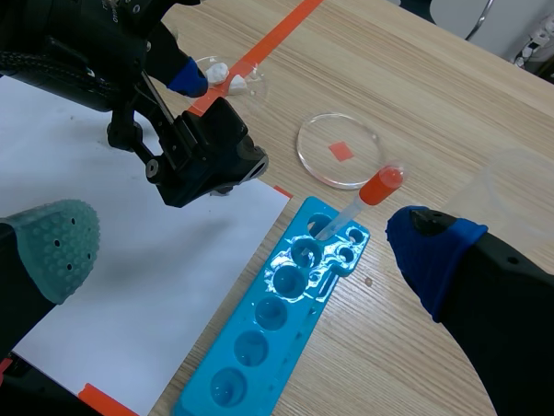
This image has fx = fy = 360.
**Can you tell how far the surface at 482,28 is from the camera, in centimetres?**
161.2 cm

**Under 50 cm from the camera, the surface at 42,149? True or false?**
true

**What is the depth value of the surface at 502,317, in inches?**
2.9 in

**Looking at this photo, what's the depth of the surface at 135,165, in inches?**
12.4 in

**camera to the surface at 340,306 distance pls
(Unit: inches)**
11.4 in

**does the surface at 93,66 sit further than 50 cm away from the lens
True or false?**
false

